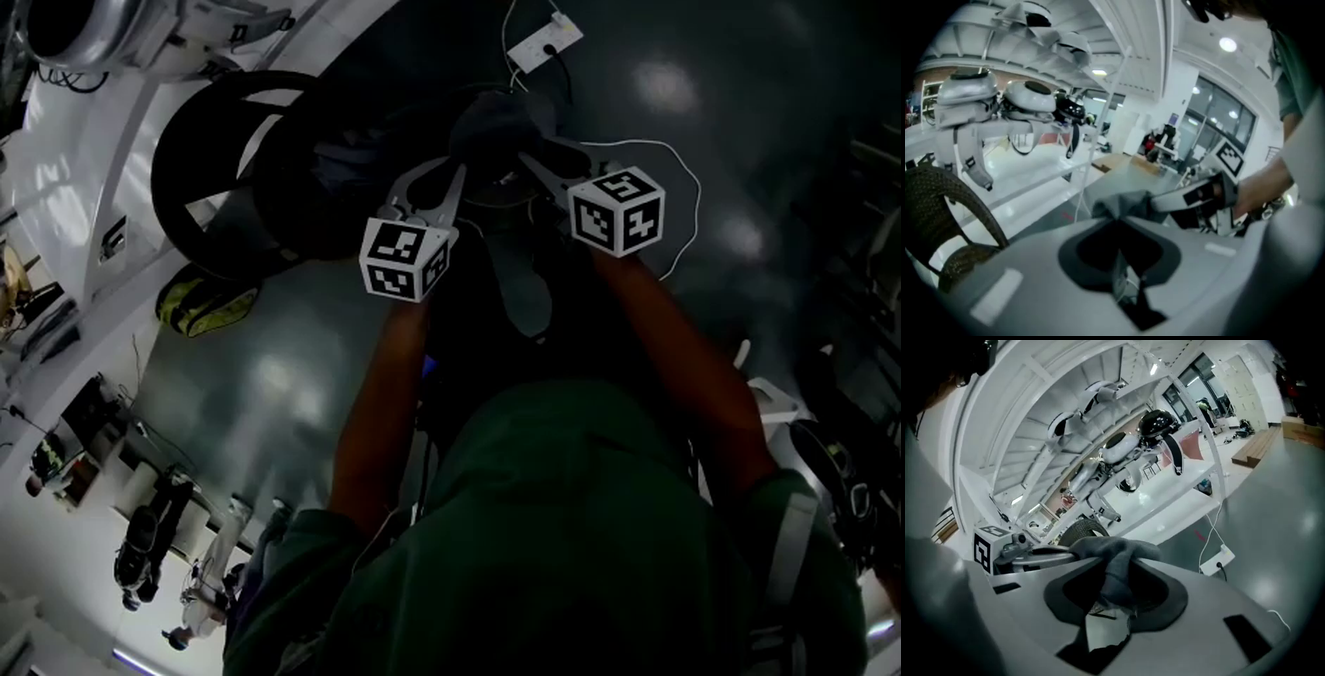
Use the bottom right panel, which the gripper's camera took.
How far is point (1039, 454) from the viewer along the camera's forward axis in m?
1.02

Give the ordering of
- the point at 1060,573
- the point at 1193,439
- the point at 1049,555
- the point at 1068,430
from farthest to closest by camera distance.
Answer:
the point at 1193,439 → the point at 1068,430 → the point at 1049,555 → the point at 1060,573

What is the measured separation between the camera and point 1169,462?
3.871 feet

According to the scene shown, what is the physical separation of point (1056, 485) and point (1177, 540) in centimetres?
157.7

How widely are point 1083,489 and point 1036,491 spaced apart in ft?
1.97

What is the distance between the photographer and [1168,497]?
70.0 centimetres

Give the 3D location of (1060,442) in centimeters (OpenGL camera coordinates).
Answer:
(-35.2, 41.6, -51.4)

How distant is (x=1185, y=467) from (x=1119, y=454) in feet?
2.31

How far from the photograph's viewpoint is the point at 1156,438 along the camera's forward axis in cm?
56.9

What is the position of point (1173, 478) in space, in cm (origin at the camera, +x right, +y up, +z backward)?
(55.0, 28.8, -85.6)

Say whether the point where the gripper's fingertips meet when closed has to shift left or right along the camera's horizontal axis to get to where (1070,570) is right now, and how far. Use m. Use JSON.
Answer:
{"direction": "left", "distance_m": 0.030}

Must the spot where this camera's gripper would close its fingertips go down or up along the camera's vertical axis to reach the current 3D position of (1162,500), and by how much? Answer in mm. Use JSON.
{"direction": "up", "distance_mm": 112}

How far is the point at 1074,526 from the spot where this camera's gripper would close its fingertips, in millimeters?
680

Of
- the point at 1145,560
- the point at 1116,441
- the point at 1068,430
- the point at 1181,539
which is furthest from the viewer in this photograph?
the point at 1181,539

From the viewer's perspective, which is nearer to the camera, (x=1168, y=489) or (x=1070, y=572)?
(x=1070, y=572)

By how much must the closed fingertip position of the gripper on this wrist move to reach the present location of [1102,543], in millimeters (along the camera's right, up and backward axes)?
(-9, 11, -6)

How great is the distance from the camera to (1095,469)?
0.73m

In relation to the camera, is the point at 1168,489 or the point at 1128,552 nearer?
the point at 1128,552

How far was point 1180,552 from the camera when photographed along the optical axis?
68.3 centimetres

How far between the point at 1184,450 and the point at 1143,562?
1.42 meters

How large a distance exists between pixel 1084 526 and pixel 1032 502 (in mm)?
856

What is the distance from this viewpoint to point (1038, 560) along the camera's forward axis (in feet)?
0.36

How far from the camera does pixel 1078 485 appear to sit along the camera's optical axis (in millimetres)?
690

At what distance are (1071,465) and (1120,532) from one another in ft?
3.28

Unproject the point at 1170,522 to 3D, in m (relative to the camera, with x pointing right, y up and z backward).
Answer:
(0.622, -0.170, -1.043)

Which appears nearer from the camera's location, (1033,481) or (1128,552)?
(1128,552)

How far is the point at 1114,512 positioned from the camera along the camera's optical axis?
0.71 metres
